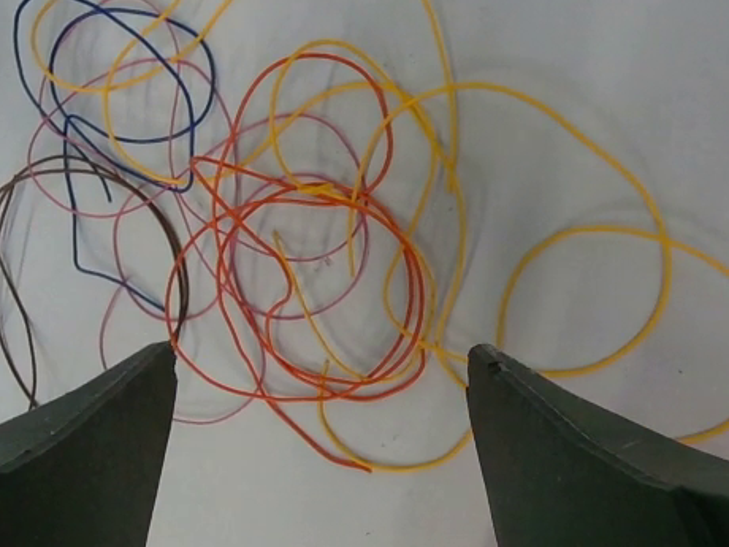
Find the distance between the spot at x=461, y=154 and the camera. 25.6 centimetres
I'm wondering how far the spot at x=579, y=503 is from the spot at x=40, y=289. 31.8 centimetres
Let me know the depth of the spot at x=40, y=289. 32.6 centimetres
Depth of the spot at x=72, y=482 from the viewer? 8.7 centimetres
Quick one: depth of the spot at x=81, y=241? 31.6 centimetres
Guess how far the spot at x=656, y=42 is from the lens. 23.3 centimetres
Which one's nearer, the spot at x=362, y=351 or the spot at x=579, y=503? the spot at x=579, y=503
